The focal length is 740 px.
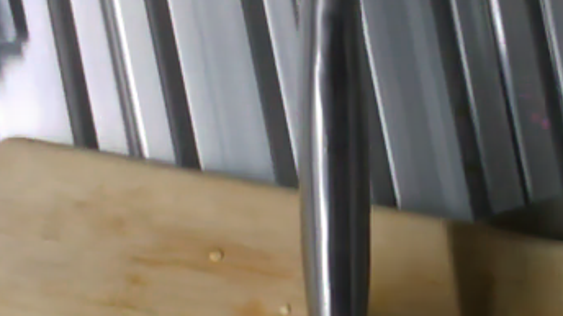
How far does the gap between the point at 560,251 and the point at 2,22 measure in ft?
0.780

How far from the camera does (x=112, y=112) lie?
0.306 meters

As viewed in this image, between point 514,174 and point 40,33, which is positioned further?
point 40,33

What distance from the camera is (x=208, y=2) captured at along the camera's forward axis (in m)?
0.307

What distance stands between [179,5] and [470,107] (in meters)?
0.124

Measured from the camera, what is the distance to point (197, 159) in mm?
300

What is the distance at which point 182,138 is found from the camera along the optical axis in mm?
302

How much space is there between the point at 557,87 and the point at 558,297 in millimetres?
84

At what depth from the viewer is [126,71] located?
0.308 meters

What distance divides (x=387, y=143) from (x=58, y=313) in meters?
0.136

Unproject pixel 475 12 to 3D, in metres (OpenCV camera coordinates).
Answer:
(0.078, -0.058, 0.294)

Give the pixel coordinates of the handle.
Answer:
(328, 159)

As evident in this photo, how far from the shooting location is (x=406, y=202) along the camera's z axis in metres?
0.287

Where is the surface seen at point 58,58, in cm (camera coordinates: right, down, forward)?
(-8.9, -4.0, 31.1)

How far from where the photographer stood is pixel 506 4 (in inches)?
11.52

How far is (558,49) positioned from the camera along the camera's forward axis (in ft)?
0.951

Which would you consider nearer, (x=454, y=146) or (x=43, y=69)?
(x=454, y=146)
